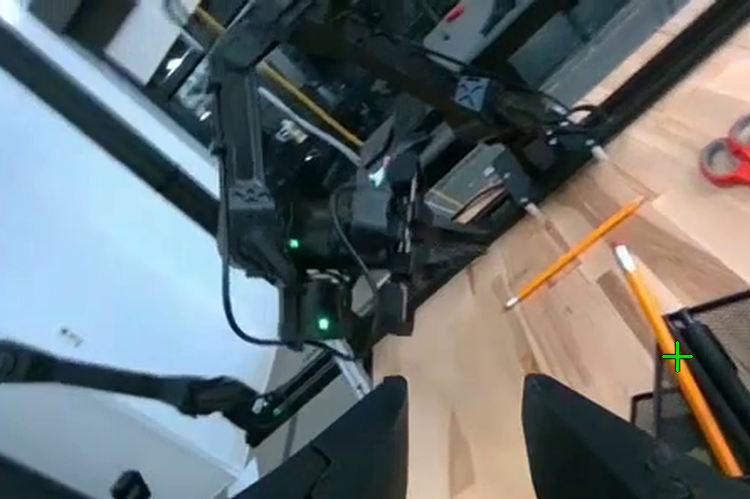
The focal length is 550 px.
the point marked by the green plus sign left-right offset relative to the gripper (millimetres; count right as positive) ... 119
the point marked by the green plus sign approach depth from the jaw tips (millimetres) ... 154
